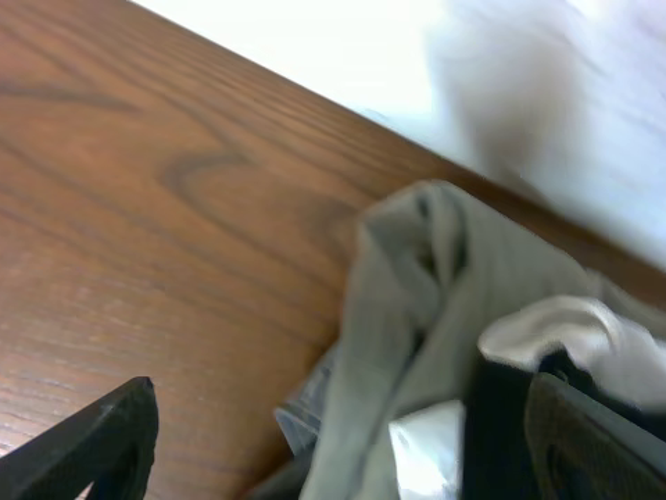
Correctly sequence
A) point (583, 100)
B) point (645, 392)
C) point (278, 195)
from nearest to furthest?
point (645, 392) < point (583, 100) < point (278, 195)

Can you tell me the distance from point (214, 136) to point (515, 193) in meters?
0.216

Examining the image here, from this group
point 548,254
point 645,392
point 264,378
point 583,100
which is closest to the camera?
point 645,392

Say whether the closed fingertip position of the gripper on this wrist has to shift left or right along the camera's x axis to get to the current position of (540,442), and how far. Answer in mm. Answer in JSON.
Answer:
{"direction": "right", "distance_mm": 39}

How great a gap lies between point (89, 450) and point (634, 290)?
1.244 feet

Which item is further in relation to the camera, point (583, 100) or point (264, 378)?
point (264, 378)

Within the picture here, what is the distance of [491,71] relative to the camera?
0.733 ft

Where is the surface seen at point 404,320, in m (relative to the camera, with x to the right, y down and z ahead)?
(0.030, 0.029, 0.189)

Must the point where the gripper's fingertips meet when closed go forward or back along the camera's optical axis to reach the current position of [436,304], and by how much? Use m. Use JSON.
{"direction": "forward", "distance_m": 0.094}

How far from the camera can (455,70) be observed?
0.232m

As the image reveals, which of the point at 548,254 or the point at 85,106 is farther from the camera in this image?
the point at 85,106

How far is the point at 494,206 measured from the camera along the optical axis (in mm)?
325

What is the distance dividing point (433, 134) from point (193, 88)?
6.23 inches

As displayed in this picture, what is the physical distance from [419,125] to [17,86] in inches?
9.64

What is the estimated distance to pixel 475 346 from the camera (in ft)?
0.585

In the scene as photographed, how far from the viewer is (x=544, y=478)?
0.084 metres

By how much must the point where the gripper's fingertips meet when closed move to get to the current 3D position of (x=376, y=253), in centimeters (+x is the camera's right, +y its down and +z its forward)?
(1.8, -3.3, 10.5)

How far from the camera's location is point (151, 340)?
0.256 meters

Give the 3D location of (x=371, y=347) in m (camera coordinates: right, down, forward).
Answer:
(0.016, 0.041, 0.189)

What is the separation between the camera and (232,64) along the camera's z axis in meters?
0.296

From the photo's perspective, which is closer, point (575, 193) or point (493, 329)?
point (493, 329)

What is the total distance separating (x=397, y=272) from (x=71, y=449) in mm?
145

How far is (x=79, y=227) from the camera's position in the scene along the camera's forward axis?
10.18 inches

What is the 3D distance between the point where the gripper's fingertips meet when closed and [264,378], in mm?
181

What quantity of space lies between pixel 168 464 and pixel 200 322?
0.078 metres

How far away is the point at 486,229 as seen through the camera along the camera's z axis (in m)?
0.196

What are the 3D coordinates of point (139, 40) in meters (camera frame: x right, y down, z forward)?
(-0.123, -0.133, 0.285)
